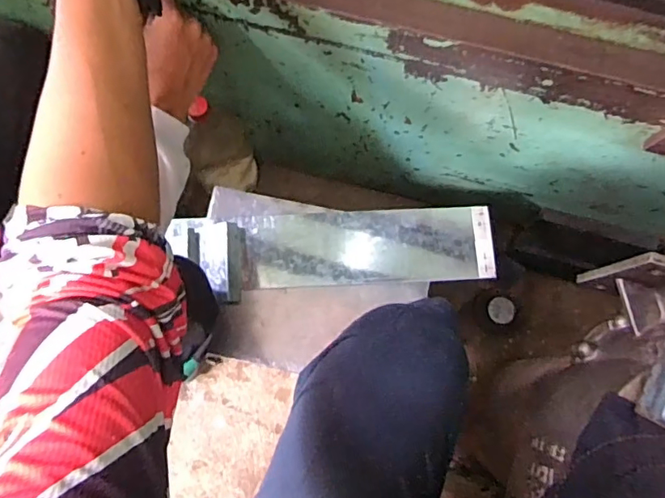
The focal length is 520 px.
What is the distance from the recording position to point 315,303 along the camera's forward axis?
29.26 inches

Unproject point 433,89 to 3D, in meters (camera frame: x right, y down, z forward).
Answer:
(0.116, -0.184, 0.599)

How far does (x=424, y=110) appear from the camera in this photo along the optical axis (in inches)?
25.94

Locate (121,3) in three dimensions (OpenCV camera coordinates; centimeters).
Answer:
(-16.1, -18.8, 39.7)

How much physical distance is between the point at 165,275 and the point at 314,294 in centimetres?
39.9

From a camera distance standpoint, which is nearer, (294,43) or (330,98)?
(294,43)

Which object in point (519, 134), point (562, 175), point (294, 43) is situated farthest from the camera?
point (562, 175)

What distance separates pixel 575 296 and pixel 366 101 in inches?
20.74

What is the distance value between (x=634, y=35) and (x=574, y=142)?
0.17m

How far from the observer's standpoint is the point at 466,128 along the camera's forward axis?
26.46 inches

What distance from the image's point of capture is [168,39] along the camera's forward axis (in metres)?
0.52

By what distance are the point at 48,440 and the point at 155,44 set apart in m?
0.40

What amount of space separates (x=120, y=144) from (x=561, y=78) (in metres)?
0.42

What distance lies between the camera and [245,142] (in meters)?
0.84

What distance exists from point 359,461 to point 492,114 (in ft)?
1.39

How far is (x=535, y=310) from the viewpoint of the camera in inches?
37.06

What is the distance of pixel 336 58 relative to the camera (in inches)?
23.24

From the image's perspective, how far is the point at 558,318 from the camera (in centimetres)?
92.3

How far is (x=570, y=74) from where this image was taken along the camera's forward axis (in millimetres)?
520

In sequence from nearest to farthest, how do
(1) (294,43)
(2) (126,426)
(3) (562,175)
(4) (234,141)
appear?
(2) (126,426)
(1) (294,43)
(3) (562,175)
(4) (234,141)

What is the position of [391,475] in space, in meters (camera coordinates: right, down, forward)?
(0.049, 0.189, 0.432)

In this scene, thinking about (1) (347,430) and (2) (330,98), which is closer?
(1) (347,430)

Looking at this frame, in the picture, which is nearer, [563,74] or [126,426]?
[126,426]
